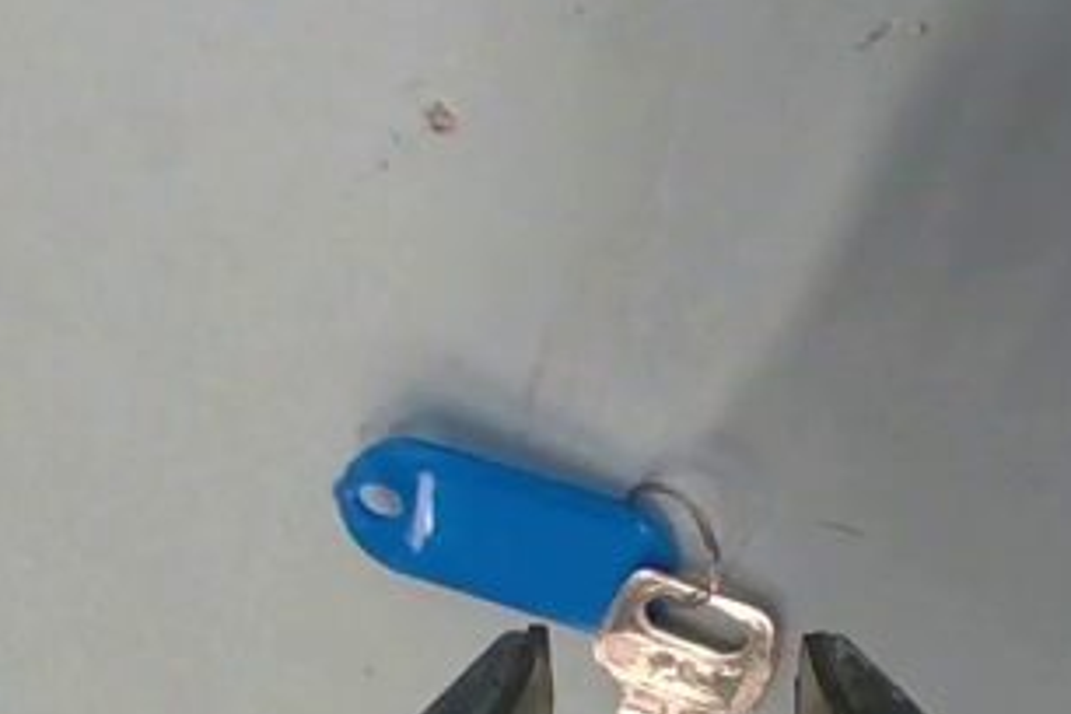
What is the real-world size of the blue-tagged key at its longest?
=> About 4 cm.
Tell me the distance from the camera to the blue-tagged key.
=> About 19 cm.
